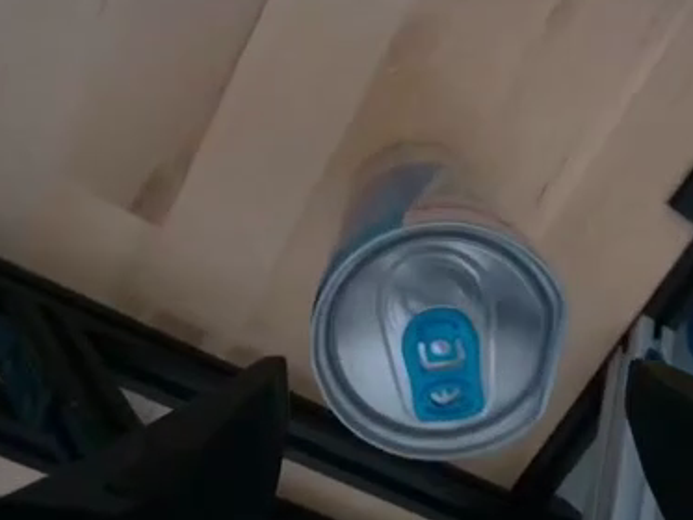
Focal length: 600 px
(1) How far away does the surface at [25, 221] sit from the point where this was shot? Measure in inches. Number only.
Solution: 10.1
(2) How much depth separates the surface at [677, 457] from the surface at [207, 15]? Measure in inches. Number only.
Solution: 5.8
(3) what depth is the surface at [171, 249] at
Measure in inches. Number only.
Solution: 10.2
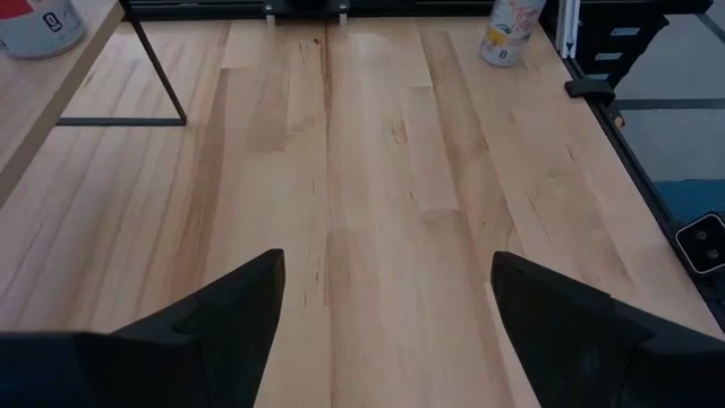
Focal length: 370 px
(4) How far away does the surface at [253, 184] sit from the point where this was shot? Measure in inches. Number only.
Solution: 15.0
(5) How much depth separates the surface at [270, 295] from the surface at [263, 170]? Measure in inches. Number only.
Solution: 11.9
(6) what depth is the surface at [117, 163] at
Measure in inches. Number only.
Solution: 15.4
